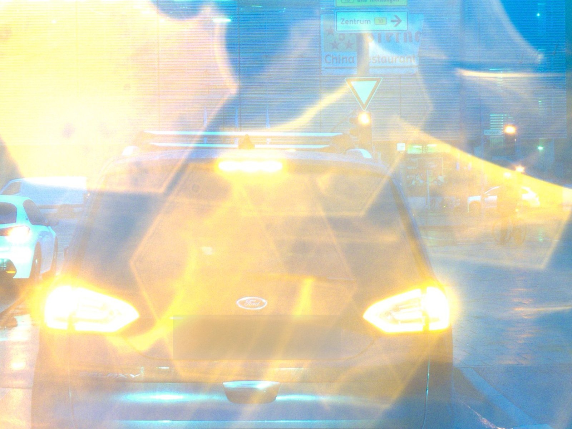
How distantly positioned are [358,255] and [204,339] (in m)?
0.68

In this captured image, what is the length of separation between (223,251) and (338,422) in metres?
0.78

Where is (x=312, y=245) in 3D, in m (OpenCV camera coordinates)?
(0.10, 0.12, 4.68)

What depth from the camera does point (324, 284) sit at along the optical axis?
15.6 ft

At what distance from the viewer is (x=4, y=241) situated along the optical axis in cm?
1778

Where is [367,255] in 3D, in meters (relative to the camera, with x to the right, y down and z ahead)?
(0.31, 0.16, 4.69)

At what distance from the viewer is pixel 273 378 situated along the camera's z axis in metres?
4.71

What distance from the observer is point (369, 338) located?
4765 mm

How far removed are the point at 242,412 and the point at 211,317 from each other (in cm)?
38

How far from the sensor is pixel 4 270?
17.8 meters

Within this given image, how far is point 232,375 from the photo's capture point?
469 cm

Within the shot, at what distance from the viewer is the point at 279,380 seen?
4.69m

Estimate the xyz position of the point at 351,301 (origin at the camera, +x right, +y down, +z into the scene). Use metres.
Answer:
(0.26, 0.34, 4.73)

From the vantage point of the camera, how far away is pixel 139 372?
4.73m

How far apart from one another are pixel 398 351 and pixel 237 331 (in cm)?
62

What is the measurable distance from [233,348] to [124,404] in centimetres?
46

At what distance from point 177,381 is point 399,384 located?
0.85 meters

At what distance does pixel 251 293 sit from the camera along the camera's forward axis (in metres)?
4.71
